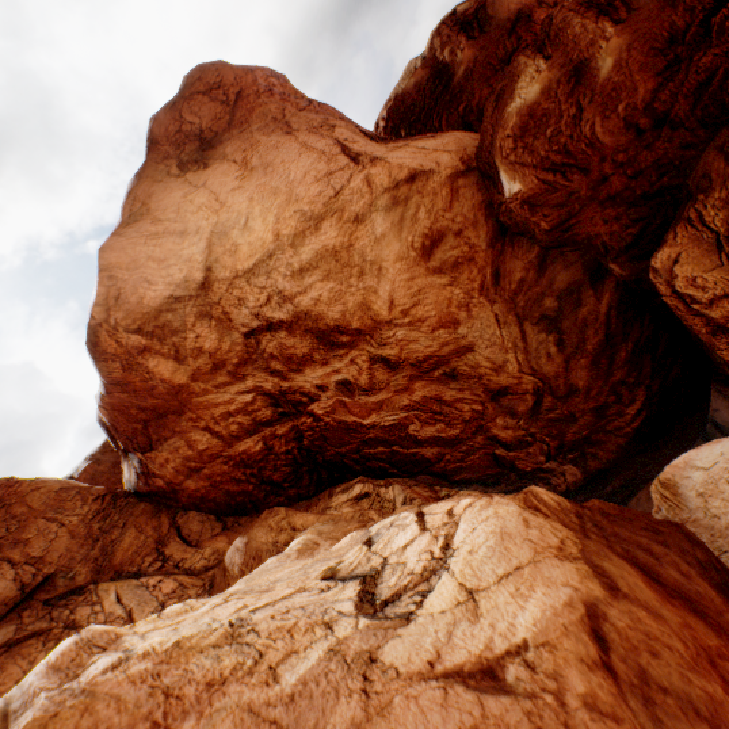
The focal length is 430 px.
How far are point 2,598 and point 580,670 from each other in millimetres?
20264

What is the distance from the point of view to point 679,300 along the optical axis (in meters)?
11.5

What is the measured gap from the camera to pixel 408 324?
14.6 metres

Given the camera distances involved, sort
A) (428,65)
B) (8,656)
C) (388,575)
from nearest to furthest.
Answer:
(388,575) < (8,656) < (428,65)

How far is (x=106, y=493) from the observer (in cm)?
2147

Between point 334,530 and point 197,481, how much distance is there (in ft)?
31.3

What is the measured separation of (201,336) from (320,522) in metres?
7.65

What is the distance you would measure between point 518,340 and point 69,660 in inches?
539

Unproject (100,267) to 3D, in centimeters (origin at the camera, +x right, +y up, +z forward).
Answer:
(-906, 336, 1511)

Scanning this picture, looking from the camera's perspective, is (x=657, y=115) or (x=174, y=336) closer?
(x=657, y=115)

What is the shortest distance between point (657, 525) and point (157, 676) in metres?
7.34

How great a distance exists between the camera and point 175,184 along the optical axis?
16250mm

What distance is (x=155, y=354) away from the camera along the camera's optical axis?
1560 centimetres

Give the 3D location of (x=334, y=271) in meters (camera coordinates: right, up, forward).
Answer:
(-0.99, 3.08, 14.30)

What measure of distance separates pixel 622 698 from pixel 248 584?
6.58m

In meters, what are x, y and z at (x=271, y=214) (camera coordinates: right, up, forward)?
(-3.09, 5.03, 14.54)

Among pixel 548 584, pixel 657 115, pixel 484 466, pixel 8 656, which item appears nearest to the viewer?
pixel 548 584

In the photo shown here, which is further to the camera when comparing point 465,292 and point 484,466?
point 484,466

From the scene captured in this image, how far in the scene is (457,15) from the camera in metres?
27.2

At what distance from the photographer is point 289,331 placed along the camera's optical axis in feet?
49.5

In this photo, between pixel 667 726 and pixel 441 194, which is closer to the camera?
pixel 667 726

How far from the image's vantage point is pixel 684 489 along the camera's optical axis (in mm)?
6813

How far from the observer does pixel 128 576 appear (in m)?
16.0
